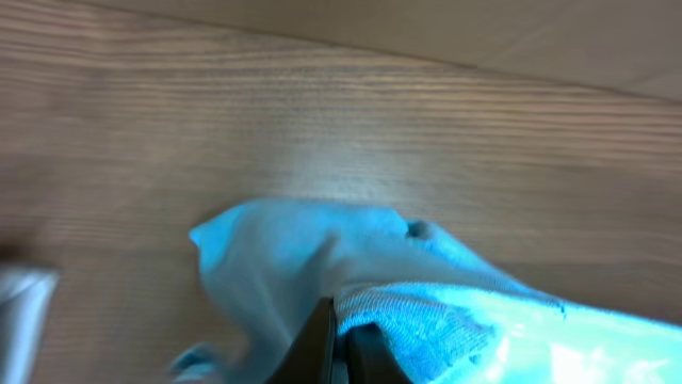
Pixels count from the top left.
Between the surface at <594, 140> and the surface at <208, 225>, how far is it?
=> 338 millimetres
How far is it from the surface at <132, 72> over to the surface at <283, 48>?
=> 108 millimetres
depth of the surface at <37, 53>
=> 229 millimetres
